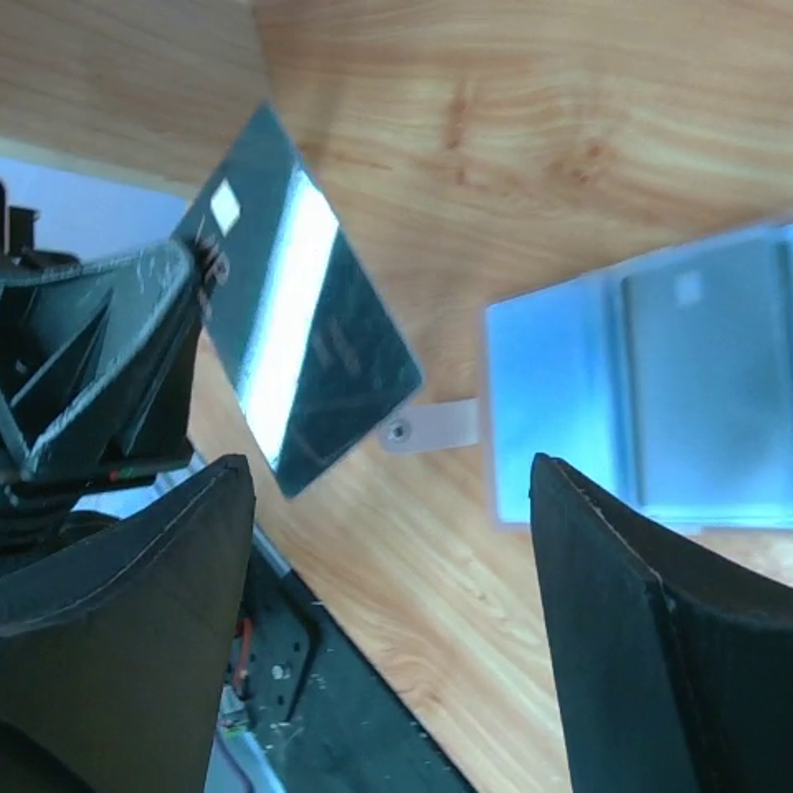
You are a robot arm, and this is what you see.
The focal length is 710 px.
In the approach direction, what's the distance between the fingertips and the greyish credit card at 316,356? A rough figure will do.

Projected onto the approach axis, the distance from the fingertips to the greyish credit card comes to 3 cm.

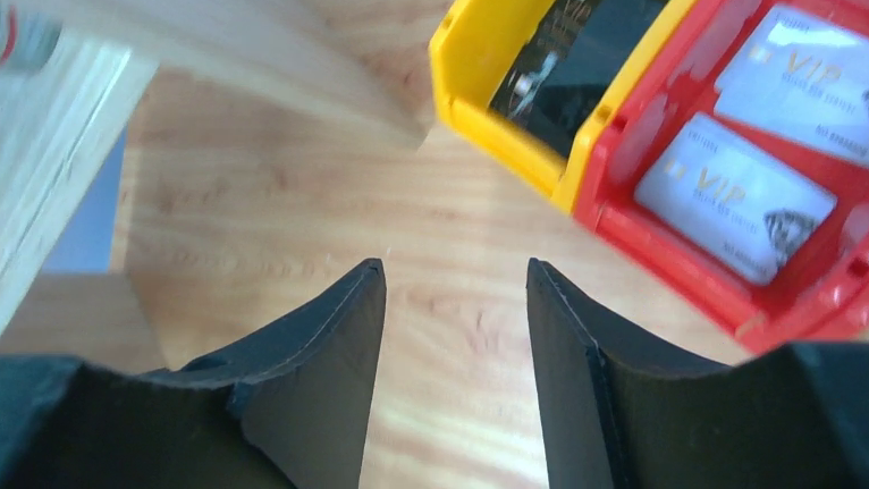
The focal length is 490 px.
In the approach direction, what's the distance between the fingertips and the greyish card at 725,193? A rough figure will do.

Projected onto the approach axis, the distance from the fingertips to the greyish card at 725,193 comes to 10 cm.

